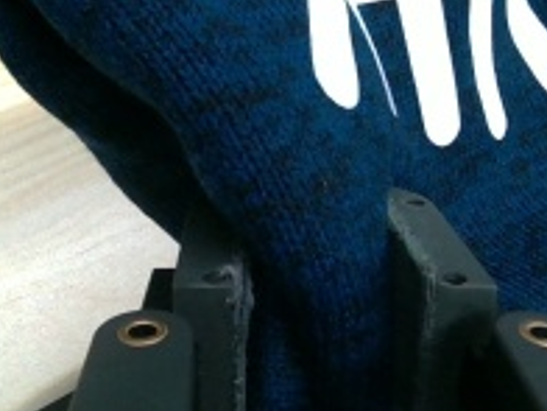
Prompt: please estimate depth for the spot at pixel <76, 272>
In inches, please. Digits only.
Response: 7.5

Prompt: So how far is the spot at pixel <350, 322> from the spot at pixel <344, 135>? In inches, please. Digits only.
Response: 1.1

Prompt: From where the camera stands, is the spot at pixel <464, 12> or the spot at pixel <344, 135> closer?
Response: spot at pixel <344, 135>

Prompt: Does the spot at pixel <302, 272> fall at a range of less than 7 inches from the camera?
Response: yes

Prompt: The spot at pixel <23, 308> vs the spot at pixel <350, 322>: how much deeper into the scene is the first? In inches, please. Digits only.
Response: 3.6

